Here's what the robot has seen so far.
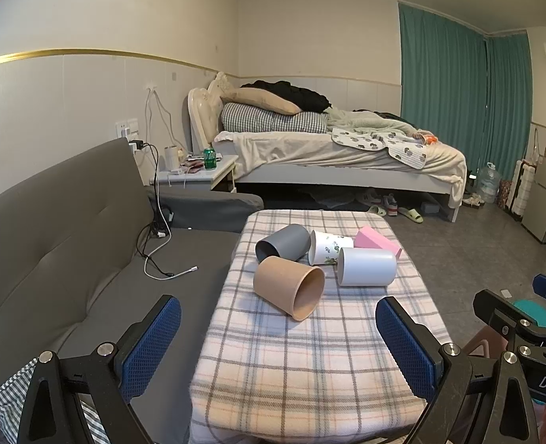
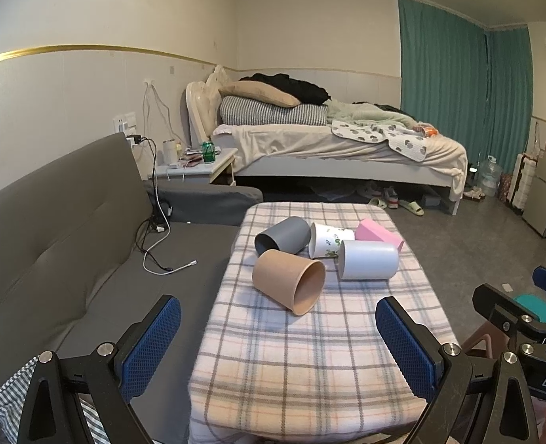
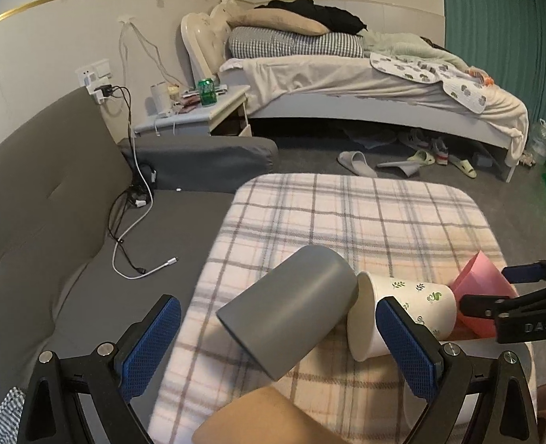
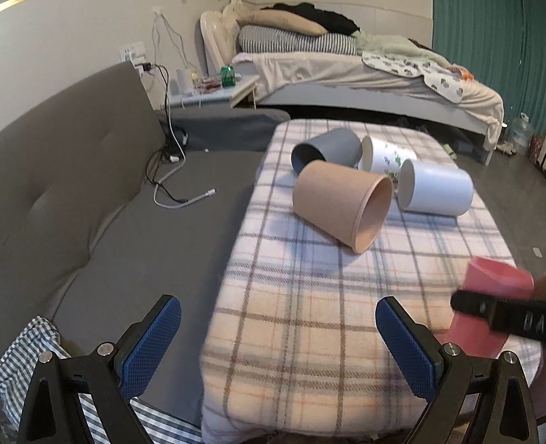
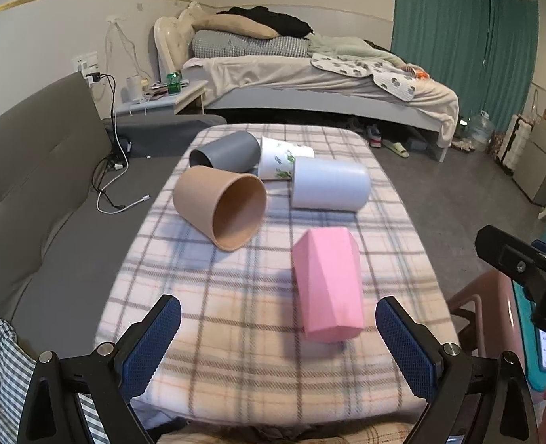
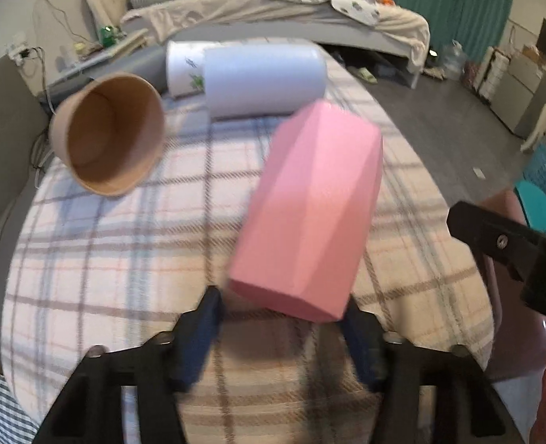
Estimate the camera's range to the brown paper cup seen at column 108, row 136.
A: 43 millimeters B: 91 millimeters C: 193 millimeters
C: 193 millimeters
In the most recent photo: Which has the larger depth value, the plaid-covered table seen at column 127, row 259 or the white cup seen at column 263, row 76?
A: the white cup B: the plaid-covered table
A: the white cup
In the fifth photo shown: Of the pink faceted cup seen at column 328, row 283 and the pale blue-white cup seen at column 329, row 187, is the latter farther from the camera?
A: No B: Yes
B: Yes
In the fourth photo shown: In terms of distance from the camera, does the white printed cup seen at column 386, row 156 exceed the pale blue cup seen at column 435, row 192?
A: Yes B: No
A: Yes
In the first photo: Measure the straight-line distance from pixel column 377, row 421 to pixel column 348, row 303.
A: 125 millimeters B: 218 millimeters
B: 218 millimeters
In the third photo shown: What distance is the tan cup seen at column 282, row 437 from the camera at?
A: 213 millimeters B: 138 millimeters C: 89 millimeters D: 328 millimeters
C: 89 millimeters
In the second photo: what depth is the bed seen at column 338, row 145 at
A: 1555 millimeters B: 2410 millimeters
A: 1555 millimeters
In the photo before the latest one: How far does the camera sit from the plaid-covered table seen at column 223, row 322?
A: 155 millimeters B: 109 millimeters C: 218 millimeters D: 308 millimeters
C: 218 millimeters
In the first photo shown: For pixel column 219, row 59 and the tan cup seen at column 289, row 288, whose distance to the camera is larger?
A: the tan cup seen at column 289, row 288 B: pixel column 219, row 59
B: pixel column 219, row 59
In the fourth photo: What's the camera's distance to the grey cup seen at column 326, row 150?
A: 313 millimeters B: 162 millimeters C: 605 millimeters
A: 313 millimeters
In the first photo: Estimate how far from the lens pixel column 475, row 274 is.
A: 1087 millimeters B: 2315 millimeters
A: 1087 millimeters
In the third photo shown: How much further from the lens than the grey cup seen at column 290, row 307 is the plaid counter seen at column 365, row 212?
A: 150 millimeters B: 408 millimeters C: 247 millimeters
A: 150 millimeters
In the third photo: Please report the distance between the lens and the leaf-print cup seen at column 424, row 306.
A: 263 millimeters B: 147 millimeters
B: 147 millimeters
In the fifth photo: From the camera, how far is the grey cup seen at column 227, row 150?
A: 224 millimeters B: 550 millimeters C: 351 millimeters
C: 351 millimeters
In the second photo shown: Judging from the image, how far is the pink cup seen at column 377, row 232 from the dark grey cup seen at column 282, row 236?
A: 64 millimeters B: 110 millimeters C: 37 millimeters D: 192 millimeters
D: 192 millimeters
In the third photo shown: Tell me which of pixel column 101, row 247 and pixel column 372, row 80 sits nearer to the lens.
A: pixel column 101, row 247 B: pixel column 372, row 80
A: pixel column 101, row 247
